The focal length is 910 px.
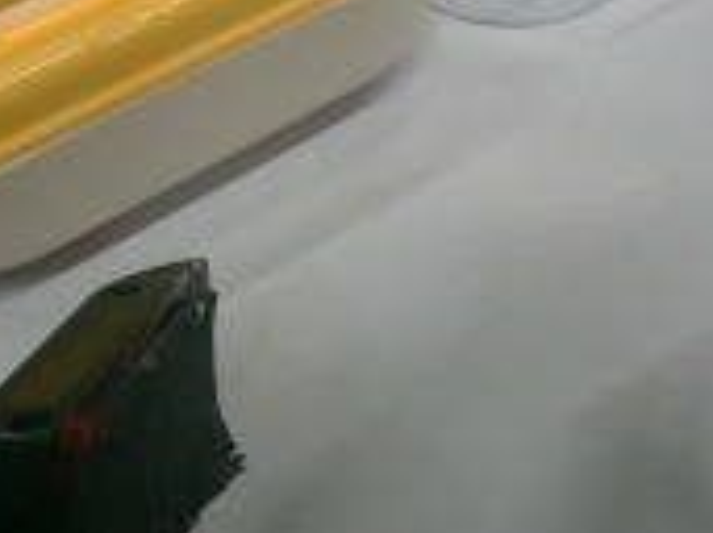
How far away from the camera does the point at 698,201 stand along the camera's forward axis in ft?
0.540

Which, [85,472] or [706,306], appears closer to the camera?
[85,472]

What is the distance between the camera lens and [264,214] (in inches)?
6.79

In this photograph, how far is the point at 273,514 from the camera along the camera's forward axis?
5.66 inches

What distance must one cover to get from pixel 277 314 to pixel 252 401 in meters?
0.017

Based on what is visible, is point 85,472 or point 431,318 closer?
point 85,472

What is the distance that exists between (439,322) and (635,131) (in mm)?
56

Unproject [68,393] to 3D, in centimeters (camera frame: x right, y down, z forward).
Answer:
(-2.3, 1.0, 7.5)

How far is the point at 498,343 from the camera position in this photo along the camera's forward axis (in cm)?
15.5

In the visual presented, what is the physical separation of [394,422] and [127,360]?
0.075 m

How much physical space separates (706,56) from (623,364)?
73 millimetres

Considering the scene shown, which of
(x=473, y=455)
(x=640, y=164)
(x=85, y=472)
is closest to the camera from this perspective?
(x=85, y=472)

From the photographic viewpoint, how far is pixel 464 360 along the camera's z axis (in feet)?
0.504

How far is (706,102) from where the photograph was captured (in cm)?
17.6

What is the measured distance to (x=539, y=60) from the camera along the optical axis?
0.185 m

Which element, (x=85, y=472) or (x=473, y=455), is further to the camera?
(x=473, y=455)

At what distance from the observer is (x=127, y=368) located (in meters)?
0.081

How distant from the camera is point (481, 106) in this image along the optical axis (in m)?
0.181

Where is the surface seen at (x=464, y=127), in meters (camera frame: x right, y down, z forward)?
(0.022, -0.027, 0.178)

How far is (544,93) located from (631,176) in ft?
0.085

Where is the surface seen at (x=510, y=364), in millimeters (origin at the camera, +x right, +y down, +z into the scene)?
(27, 17, 152)

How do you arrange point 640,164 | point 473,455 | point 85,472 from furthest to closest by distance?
point 640,164 → point 473,455 → point 85,472

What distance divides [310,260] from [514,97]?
0.176 feet
